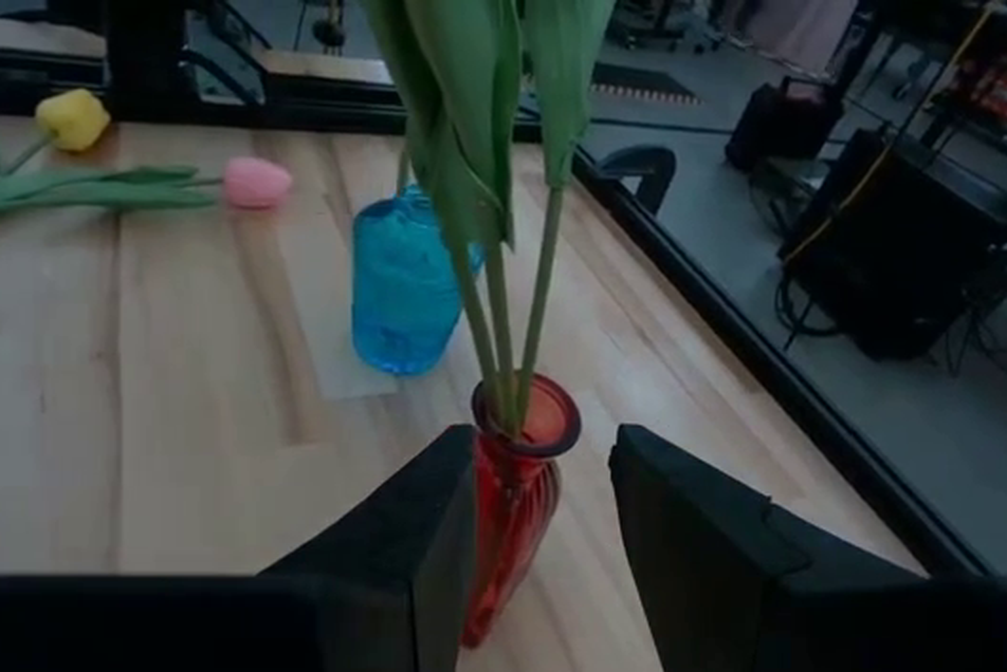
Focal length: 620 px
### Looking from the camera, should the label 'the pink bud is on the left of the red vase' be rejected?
no

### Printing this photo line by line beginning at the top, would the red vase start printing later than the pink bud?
yes

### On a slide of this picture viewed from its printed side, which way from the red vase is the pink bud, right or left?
left

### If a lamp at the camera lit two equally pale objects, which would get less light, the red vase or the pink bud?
the pink bud

